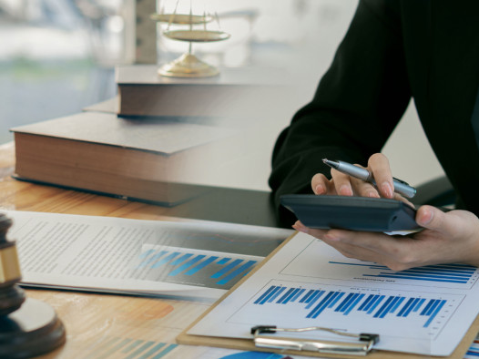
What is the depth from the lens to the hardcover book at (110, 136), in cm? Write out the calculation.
Opposite edges: (14, 173), (228, 133)
Physical span parallel to the image plane ≈ 23.1 cm
Apparent span = √((228 - 14)² + (173 - 133)²) = 218 px
Focal length ≈ 1430 px
Depth = focal length × physical span / apparent span = 1430 × 23.1 / 218 = 151.5 cm
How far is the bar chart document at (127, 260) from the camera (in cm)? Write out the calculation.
Opposite edges: (7, 215), (287, 231)
Physical span parallel to the image plane ≈ 27.9 cm
Apparent span = √((287 - 7)² + (231 - 215)²) = 280 px
Depth = focal length × physical span / apparent span = 1430 × 27.9 / 280 = 142.5 cm
